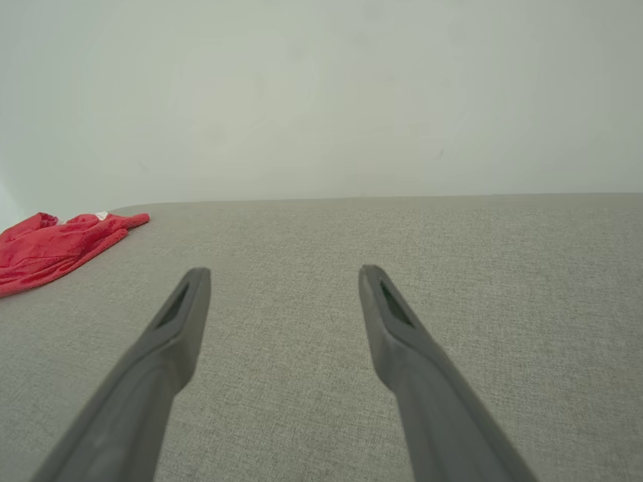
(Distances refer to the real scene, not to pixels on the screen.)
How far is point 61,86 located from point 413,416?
3.023 feet

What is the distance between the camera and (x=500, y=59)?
0.471 m

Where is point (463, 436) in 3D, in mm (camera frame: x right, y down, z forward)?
(25, 34, 63)

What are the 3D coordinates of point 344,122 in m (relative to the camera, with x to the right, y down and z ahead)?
(0.033, -0.176, 0.572)

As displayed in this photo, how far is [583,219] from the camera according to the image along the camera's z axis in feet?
1.036

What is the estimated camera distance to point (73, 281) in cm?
38.5

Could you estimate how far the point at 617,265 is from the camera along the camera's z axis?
0.838ft

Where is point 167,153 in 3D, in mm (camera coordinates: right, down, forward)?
(-298, -169, 717)

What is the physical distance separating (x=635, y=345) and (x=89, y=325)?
38.3 centimetres

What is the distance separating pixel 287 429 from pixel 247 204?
0.359 meters

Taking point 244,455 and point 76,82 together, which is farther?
point 76,82

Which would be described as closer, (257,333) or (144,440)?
(144,440)

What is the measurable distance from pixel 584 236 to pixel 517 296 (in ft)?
0.311

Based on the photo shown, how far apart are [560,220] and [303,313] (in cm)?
22.7

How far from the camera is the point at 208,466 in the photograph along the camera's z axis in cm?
18.7

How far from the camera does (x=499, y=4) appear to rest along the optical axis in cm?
44.6

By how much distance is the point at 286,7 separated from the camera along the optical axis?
52.4cm

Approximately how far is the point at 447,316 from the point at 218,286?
0.609 ft

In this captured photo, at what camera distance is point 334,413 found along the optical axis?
0.197m

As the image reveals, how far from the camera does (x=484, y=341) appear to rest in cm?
21.9

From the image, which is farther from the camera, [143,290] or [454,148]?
[454,148]

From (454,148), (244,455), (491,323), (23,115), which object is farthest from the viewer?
(23,115)

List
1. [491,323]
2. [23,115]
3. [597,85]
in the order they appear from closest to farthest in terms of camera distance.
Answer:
[491,323], [597,85], [23,115]
